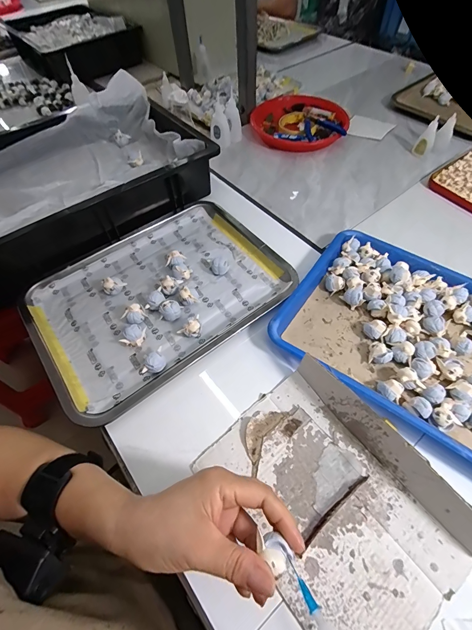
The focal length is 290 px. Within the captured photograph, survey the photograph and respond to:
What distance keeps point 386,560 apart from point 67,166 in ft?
2.70

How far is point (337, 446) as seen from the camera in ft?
1.05

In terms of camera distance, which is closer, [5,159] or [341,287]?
[341,287]

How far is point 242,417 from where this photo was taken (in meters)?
0.34

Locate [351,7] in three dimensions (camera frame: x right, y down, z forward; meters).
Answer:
(0.686, -1.829, 1.754)

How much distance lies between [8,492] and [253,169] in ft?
2.03

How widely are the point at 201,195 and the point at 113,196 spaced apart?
0.573 feet

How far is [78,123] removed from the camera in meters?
0.63

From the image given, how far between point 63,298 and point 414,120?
845mm

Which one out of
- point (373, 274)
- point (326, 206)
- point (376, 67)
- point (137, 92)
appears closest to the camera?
point (373, 274)

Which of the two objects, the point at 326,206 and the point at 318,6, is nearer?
the point at 326,206

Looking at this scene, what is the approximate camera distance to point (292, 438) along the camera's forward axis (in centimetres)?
32.5

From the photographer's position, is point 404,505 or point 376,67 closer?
point 404,505

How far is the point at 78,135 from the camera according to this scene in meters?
0.65

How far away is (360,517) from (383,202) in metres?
0.49

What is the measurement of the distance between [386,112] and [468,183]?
30.6cm

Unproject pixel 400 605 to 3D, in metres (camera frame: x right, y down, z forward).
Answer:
(0.144, 0.253, 0.257)

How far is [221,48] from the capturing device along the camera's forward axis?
81.7cm

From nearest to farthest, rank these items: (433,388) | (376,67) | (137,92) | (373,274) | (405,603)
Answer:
(405,603) → (433,388) → (373,274) → (137,92) → (376,67)

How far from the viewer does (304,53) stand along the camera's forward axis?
3.141ft

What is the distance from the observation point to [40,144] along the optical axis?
0.63 m

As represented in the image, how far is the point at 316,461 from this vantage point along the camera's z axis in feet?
1.03

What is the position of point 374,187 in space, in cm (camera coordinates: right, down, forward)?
(26.1, -24.0, 55.5)
